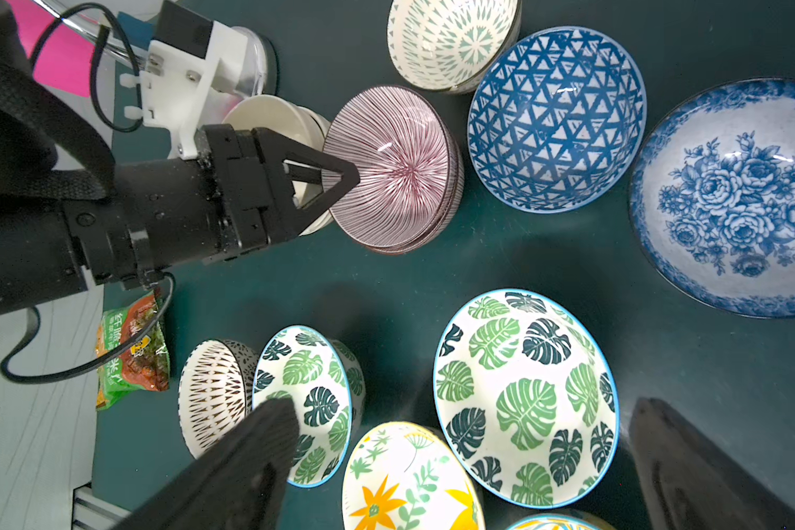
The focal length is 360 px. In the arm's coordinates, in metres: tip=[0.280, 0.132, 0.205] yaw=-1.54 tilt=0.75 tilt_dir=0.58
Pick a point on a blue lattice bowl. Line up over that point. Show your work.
Blue lattice bowl: pixel (558, 118)
Spot straight below the gripper: (567, 339)
Offset right in the picture ≈ 0.003 m
Offset up in the picture ≈ 0.148 m
Picture right, in the arm's axes = (cos(yaw), sin(yaw)) = (cos(-1.54), sin(-1.54)) = (0.031, -1.000)
Picture up, in the arm's axes = (-sin(yaw), cos(yaw)) = (1.000, 0.031)
Move = offset right · picture right + offset up · picture up = 0.003 · (0.031, -1.000) + 0.148 · (1.000, 0.031) = (0.148, 0.002) m
Target = tip + move = (0.280, 0.132) + (0.148, 0.002) = (0.428, 0.134) m
Distance to move = √(0.148² + 0.002²) = 0.148 m
Lined up before moving (within 0.02 m)? 0.148 ≥ 0.02, so no
